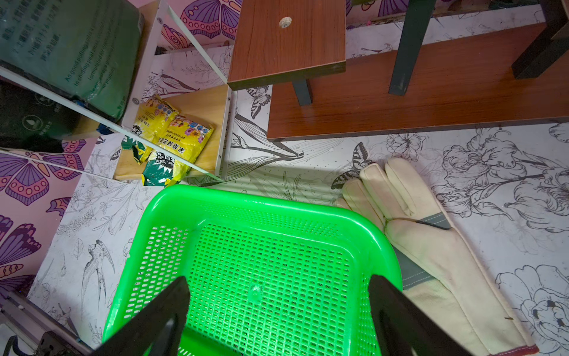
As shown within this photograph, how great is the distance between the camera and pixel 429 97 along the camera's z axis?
0.322 meters

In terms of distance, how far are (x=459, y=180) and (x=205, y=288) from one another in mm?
440

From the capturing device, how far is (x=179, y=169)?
382 millimetres

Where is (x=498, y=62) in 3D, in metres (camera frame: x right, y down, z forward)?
(0.335, -0.159, 0.305)

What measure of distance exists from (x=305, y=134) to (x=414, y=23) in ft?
0.664

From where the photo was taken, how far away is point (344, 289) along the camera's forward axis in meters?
0.292

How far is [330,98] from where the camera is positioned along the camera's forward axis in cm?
37.7

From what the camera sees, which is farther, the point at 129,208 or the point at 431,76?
the point at 129,208

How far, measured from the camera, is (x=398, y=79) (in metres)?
0.308

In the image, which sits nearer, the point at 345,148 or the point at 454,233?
the point at 454,233

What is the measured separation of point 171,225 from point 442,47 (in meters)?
0.552

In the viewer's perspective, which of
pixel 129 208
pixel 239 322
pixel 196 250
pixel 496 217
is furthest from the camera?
pixel 129 208

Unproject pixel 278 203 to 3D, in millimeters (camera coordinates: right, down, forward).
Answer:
(-2, 35, 258)

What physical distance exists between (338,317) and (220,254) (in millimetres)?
217

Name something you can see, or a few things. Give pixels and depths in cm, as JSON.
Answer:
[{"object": "shelf", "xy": [200, 114], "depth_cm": 44.5}, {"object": "cream glove", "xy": [431, 246], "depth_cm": 25.9}, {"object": "green perforated basket", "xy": [246, 197], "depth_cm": 27.4}]

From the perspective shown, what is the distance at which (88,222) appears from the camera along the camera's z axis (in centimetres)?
51.6

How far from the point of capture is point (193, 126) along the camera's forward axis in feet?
1.309

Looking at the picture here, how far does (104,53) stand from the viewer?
0.677 ft
